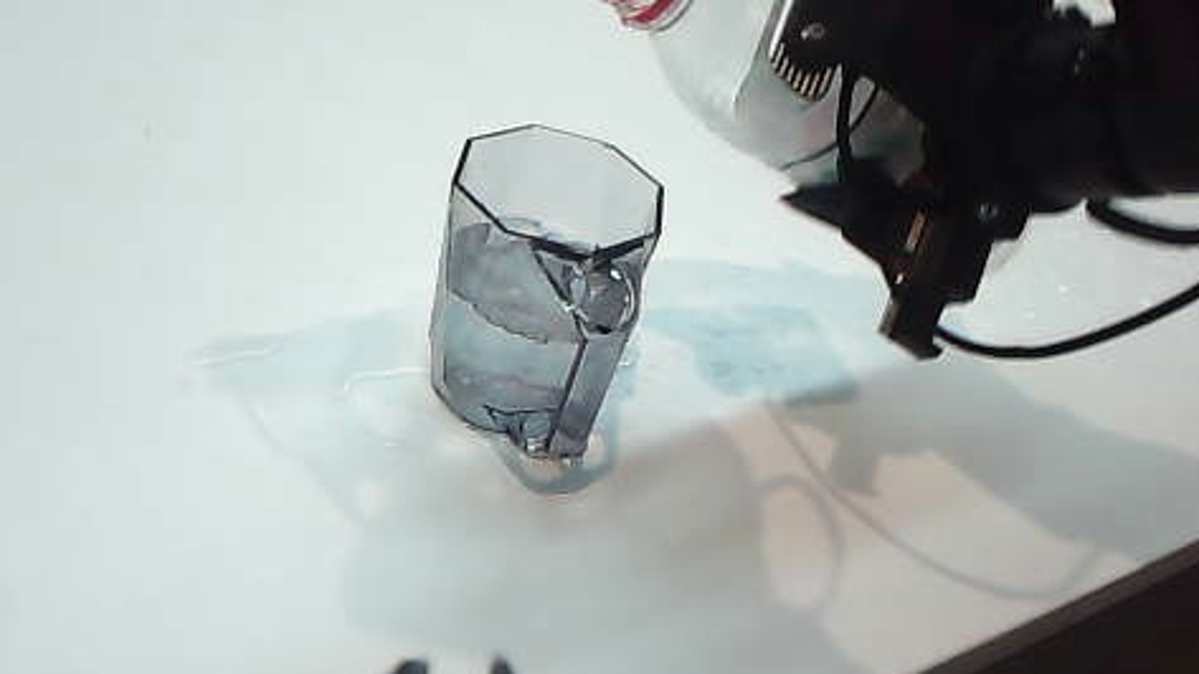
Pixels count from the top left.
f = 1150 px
the bottle seen at (713, 54) observed depth	41.5 cm
the mug seen at (543, 282) observed depth	40.1 cm
required jaw opening for the mug seen at (543, 282)	7.7 cm
the mug seen at (543, 282) end-to-end length	12.4 cm
